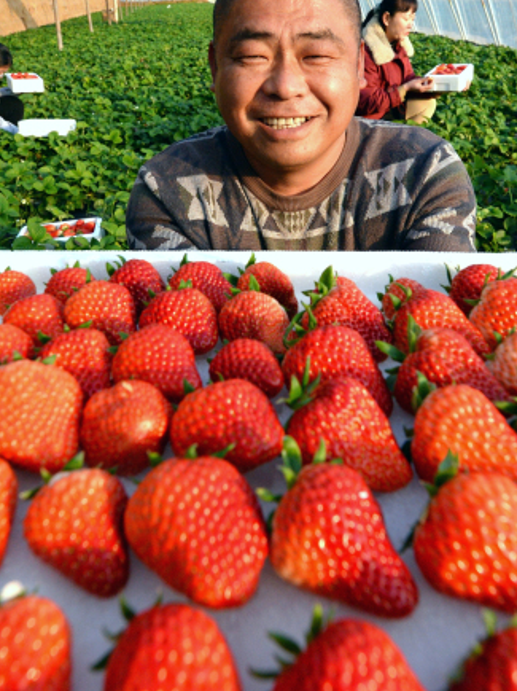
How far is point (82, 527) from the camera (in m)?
0.222
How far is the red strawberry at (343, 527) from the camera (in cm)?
21.0
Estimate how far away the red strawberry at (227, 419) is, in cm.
25.7
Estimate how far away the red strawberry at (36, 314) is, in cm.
35.5
